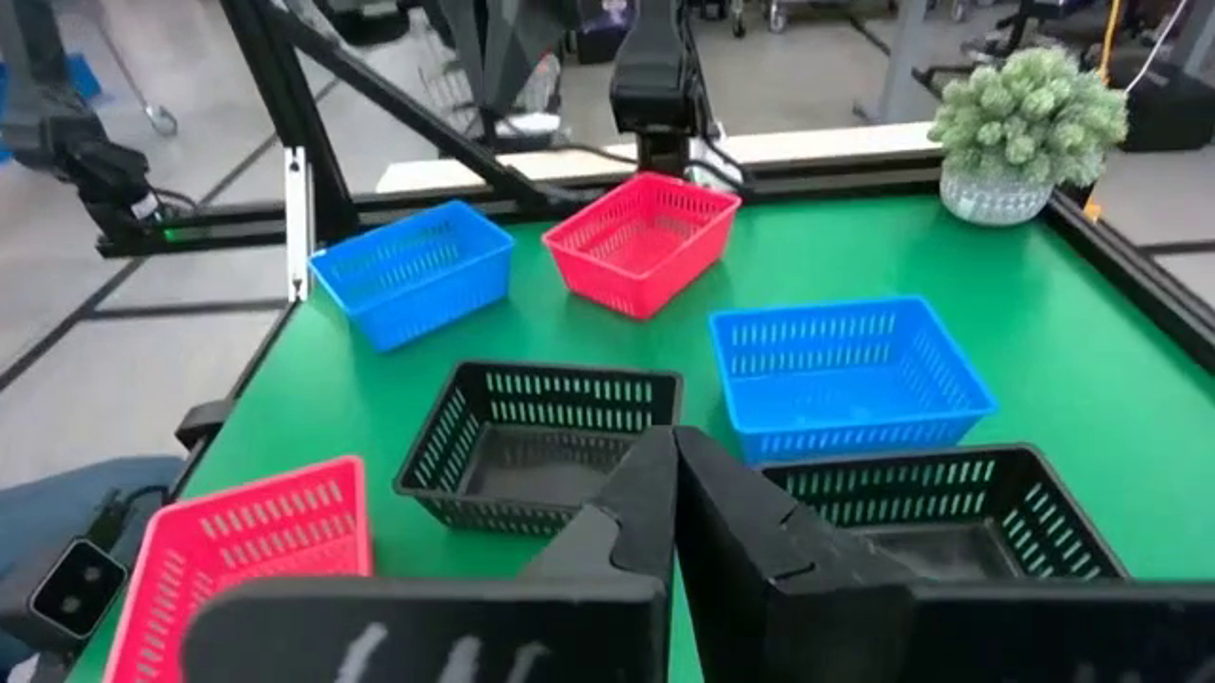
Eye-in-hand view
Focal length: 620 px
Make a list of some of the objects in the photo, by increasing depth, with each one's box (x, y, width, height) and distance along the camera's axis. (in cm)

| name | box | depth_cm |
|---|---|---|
| black plastic basket | [761, 444, 365, 137] | 34.3 |
| red plastic basket | [104, 455, 268, 228] | 36.0 |
| black plastic basket | [395, 362, 287, 173] | 42.0 |
| blue plastic basket | [710, 296, 287, 169] | 43.5 |
| potted green plant | [928, 47, 200, 179] | 50.4 |
| blue plastic basket | [311, 201, 203, 150] | 57.9 |
| red plastic basket | [543, 173, 197, 146] | 59.3 |

